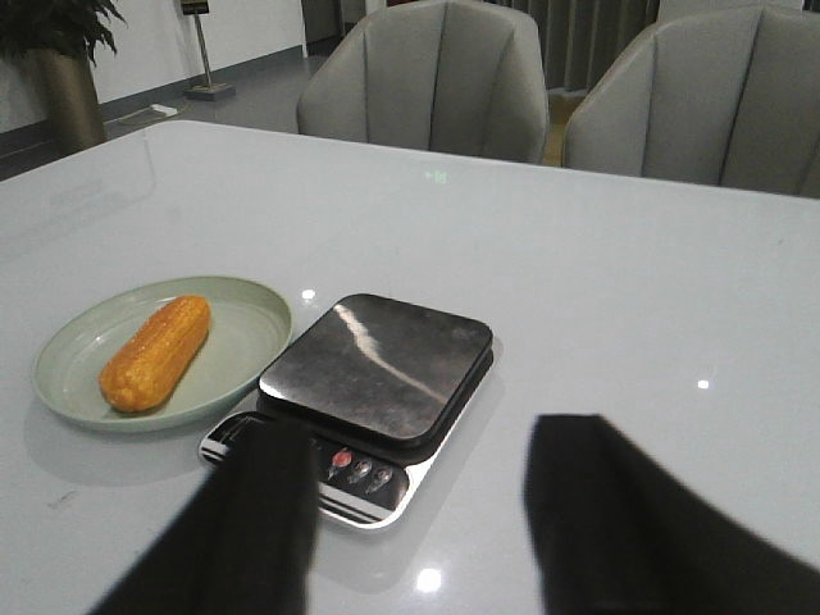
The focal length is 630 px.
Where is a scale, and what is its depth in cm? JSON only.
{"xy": [379, 378], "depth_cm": 44.4}
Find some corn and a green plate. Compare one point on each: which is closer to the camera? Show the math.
Corn: pixel (144, 372), depth ≈ 45.6 cm
Green plate: pixel (251, 326), depth ≈ 56.0 cm
Depths: 45.6 < 56.0
Answer: corn
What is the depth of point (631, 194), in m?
0.80
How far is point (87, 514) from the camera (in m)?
0.40
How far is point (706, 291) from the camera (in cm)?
60.1
